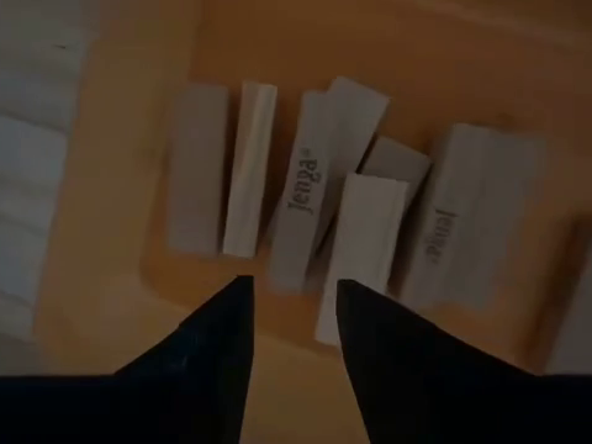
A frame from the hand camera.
Is point (439,285) more distant from the camera than 70mm? Yes or no?

yes

How distant is point (543,26) from point (493,41) in mm? Number only.

18

In terms of depth, which comes first from the camera: point (493,41) or point (236,419)?

point (236,419)

